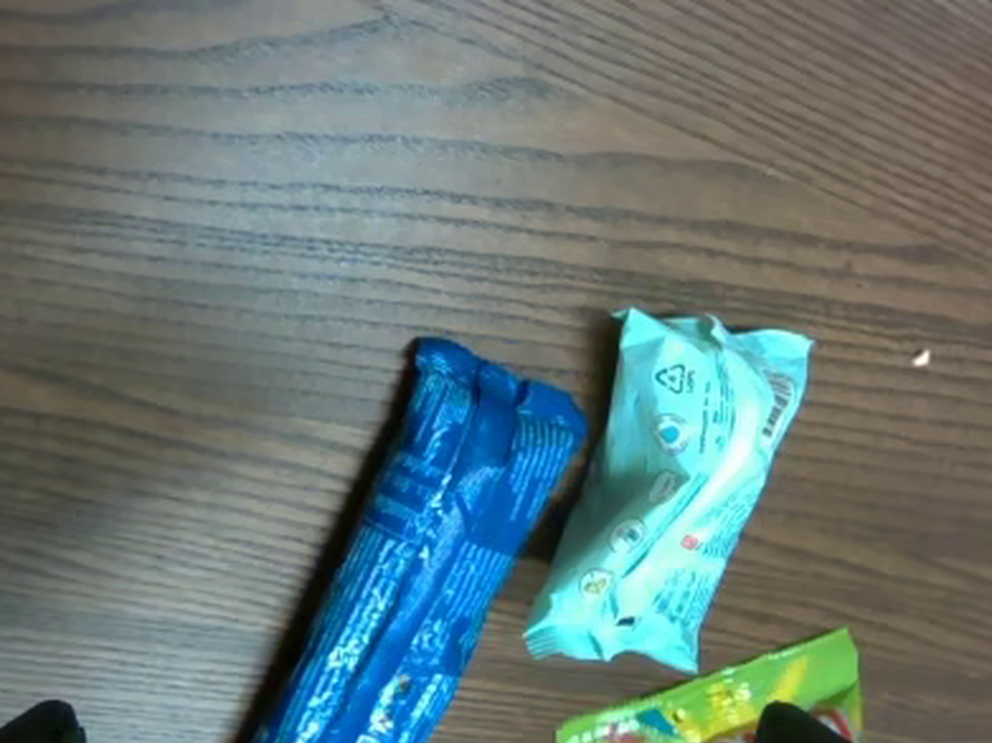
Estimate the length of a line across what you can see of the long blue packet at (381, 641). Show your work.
True span: about 5.0 cm
Endpoints: (320, 613), (457, 676)
Span in the image = sqrt((457 - 320)^2 + (676 - 613)^2) = 151 px
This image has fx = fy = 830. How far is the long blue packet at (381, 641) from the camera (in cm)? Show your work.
Depth = focal length * true span / span in the image = 830 * 5.0 / 151 = 27.5 cm
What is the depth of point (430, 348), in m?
0.257
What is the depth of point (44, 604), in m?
0.249
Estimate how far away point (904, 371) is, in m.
0.329
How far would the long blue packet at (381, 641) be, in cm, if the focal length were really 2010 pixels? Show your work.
Depth = focal length * true span / span in the image = 2010 * 5.0 / 151 = 66.6 cm
